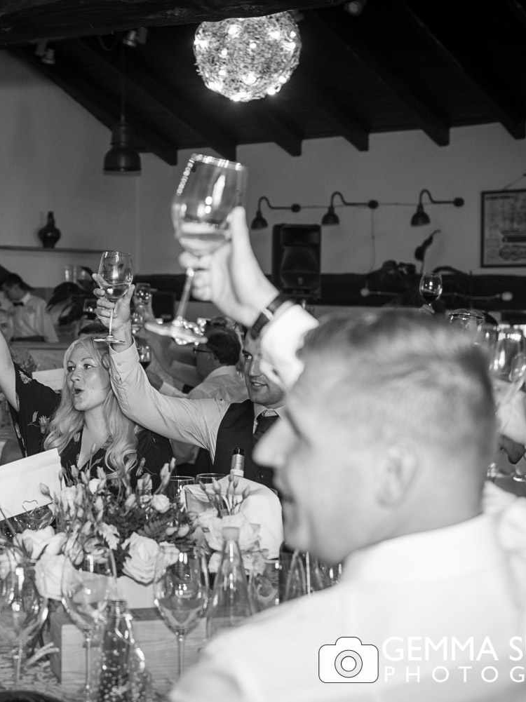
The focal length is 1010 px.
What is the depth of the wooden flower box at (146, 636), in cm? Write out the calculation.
Opposite edges: (49, 634), (206, 634)
Physical span: about 27.0 cm
Span in pixels = 206 - 49 = 157 px
Distance from the camera = focal length * physical span / span in pixels = 1010 * 27.0 / 157 = 173.7 cm
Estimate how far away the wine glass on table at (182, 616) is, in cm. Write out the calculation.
Opposite edges: (193, 548), (179, 676)
Physical span: about 21.5 cm
Span in pixels = sqrt((193 - 179)^2 + (676 - 548)^2) = 129 px
Distance from the camera = focal length * physical span / span in pixels = 1010 * 21.5 / 129 = 168.3 cm
